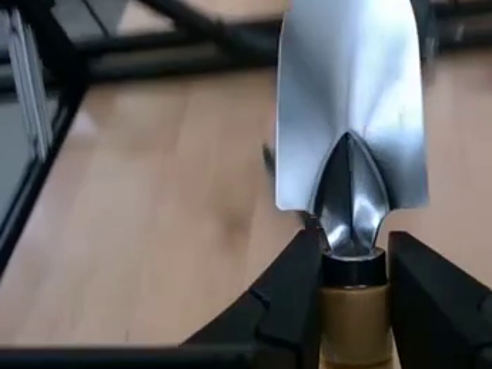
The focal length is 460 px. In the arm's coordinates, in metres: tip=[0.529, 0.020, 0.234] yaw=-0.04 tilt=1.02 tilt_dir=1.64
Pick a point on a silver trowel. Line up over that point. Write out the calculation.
Silver trowel: at (350, 77)
Where the gripper would land: (359, 254)
Gap right in the image ≈ 0.003 m
Gap up in the image ≈ 0.029 m
Image right, in the arm's axes = (cos(yaw), sin(yaw)) = (cos(-0.04), sin(-0.04)) = (0.999, -0.040)
Image up, in the arm's axes = (-sin(yaw), cos(yaw)) = (0.040, 0.999)
Move = gap right * image right + gap up * image up = 0.003 * (0.999, -0.040) + 0.029 * (0.040, 0.999) = (0.004, 0.029) m
Target = tip + move = (0.529, 0.020) + (0.004, 0.029) = (0.533, 0.049) m
Distance to move = sqrt(0.004^2 + 0.029^2) = 0.029 m
Lined up before the move (within 0.02 m)? 0.029 >= 0.02, so no
